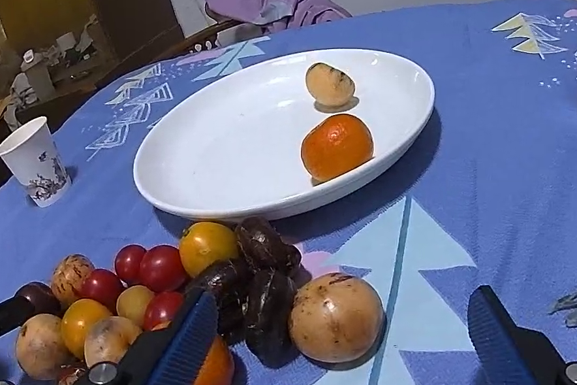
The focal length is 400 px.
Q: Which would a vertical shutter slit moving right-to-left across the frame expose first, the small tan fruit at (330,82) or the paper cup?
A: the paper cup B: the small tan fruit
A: B
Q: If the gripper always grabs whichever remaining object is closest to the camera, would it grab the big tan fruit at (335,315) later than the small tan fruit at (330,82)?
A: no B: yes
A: A
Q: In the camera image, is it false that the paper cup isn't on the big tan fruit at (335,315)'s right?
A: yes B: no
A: B
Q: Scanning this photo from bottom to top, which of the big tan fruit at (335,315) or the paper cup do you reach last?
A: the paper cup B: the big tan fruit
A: A
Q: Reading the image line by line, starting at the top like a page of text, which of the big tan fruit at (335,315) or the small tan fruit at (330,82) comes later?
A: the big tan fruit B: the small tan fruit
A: A
